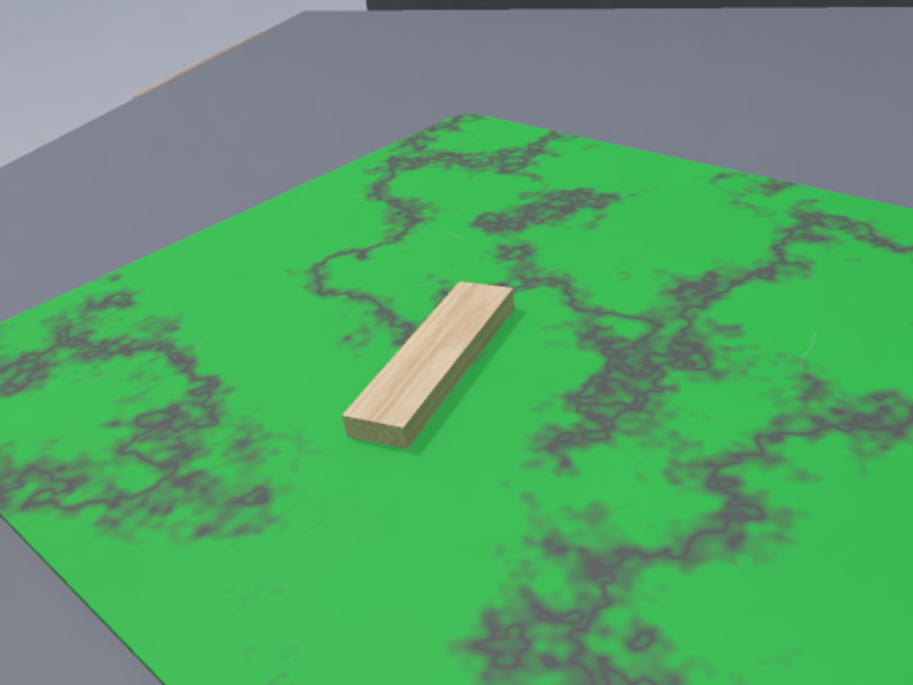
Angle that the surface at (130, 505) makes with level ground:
0°
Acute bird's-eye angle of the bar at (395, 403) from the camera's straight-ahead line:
30°
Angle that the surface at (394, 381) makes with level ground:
0°
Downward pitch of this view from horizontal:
32°
